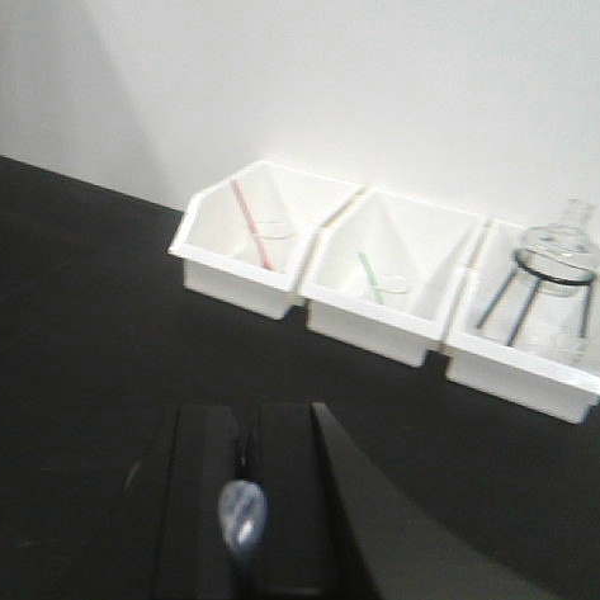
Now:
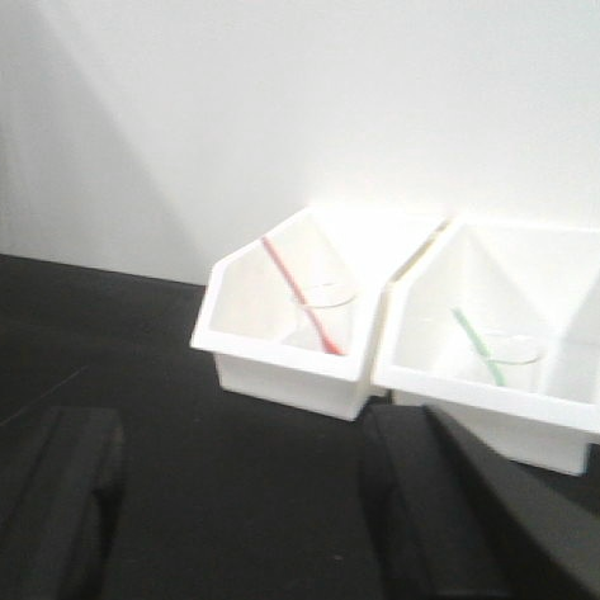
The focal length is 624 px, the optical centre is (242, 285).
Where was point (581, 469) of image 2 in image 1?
[419, 364]
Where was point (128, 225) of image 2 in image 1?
[108, 145]
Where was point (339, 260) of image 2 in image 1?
[281, 204]
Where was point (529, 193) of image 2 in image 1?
[425, 177]
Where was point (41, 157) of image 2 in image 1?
[35, 72]
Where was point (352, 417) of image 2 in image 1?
[279, 317]
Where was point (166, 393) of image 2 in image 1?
[143, 285]
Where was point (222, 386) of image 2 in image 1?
[185, 285]
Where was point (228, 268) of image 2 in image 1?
[204, 199]
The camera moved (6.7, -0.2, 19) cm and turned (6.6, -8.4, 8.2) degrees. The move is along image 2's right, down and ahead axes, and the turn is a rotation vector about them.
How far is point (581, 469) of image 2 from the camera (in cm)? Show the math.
Same point in image 1: (419, 364)
Lens distortion: small
With the camera's turn undone = (419, 364) rotated by (-6.6, 8.4, -8.2) degrees = (543, 410)
Disparity in y = 410 - 469 = -59 px
Pixels from centre = 410 - 285 = 125 px
Depth = (focal length * move down - pixels from centre * move ahead) / disparity = (624 * (-0.2) - 125 * 19) / (-59) = (-124.8 - 2375) / (-59) = -2499.8 / (-59) = 42.4 cm
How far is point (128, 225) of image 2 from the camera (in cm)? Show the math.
Same point in image 1: (108, 145)
Lens distortion: small
With the camera's turn undone = (108, 145) rotated by (-6.6, 8.4, -8.2) degrees = (190, 234)
Disparity in x = 190 - 128 = 62 px
Pixels from centre = 190 - 242 = -52 px
Depth = (focal length * move right - pixels from centre * move ahead) / disparity = (624 * 6.7 - (-52) * 19) / 62 = (4180.8 - (-988)) / 62 = 5168.8 / 62 = 83.4 cm
